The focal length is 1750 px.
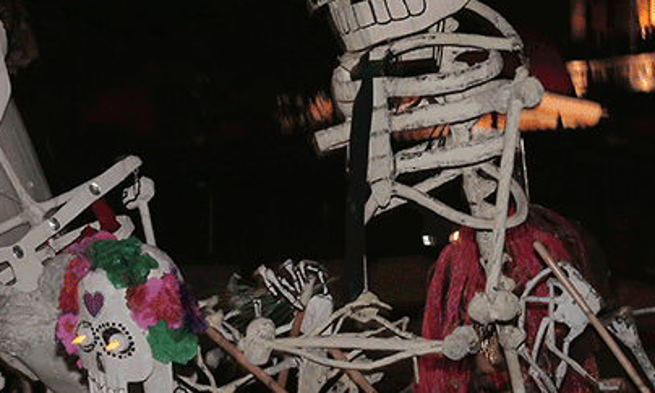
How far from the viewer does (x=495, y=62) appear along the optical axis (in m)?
4.90

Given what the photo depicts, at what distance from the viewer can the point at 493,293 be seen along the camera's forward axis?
14.8 ft

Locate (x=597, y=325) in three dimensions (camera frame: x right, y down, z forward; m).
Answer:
(0.72, 0.35, 4.67)

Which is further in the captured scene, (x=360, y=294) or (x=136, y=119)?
(x=136, y=119)

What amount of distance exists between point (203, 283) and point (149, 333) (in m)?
8.28

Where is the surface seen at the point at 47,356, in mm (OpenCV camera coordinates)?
(-810, 462, 5157)

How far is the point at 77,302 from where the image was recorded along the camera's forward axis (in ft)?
15.4

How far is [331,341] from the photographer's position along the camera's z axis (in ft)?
15.4

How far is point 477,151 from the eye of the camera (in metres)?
4.85

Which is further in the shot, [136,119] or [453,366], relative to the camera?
[136,119]

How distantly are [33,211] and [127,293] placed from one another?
2.47 ft

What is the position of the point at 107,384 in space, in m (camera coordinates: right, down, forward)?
(-0.57, 0.49, 4.64)

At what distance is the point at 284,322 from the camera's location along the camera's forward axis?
5189 millimetres

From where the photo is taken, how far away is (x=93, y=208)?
5.42m

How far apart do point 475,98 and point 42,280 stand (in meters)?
1.39

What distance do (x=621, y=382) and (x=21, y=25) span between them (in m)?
2.18

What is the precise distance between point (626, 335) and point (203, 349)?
1.30 m

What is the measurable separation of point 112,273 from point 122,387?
0.98ft

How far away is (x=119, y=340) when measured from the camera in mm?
4602

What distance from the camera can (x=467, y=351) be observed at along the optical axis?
4591 mm
